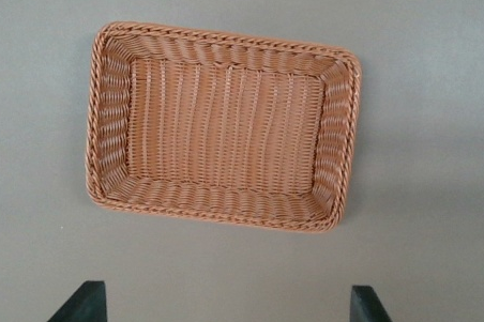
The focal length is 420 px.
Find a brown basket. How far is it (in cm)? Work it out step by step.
Position in the image: (226, 127)
Edge pixels: (89, 111), (353, 143)
Span in pixels = sqrt((353 - 89)^2 + (143 - 111)^2) = 266 px
Actual span ≈ 34.3 cm
Distance from the camera = focal length * actual span / span in pixels = 420 * 34.3 / 266 = 54.2 cm
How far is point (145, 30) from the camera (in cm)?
52.4
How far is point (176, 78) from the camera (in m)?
0.586
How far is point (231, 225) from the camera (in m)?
0.616
